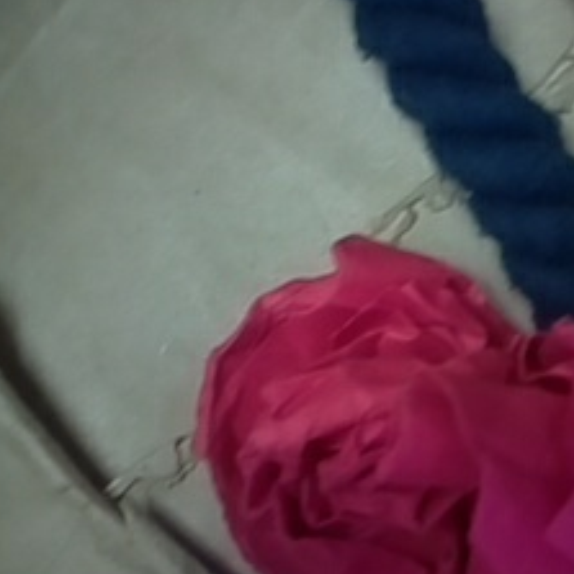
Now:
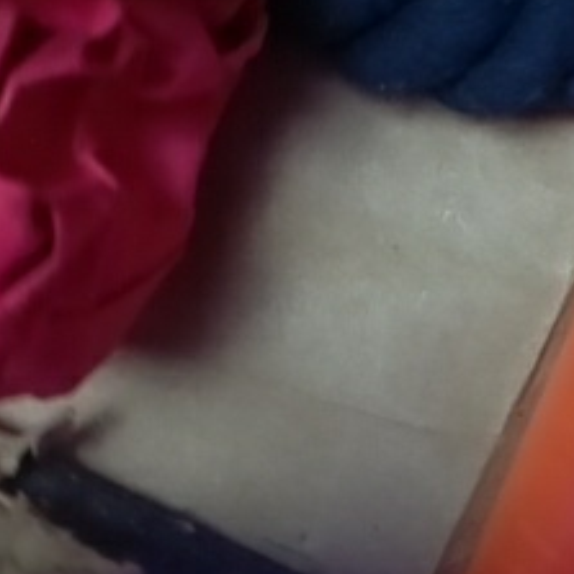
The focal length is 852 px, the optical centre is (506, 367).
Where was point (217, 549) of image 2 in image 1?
out of view
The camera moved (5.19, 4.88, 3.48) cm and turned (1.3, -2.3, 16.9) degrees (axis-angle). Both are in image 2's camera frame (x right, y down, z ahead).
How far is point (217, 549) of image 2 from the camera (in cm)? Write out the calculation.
In image 1: out of view, so can't triangulate
Depth by eye ≈ 10.1 cm
